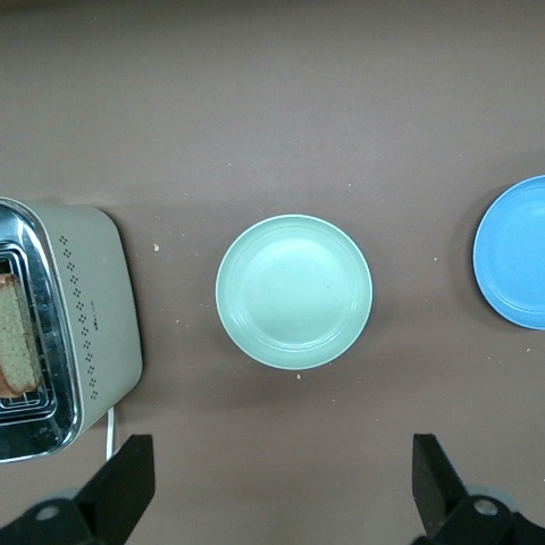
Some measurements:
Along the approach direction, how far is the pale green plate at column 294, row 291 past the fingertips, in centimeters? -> 41.5 cm
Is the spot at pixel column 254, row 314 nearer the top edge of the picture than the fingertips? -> yes
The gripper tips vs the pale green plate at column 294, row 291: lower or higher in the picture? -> lower
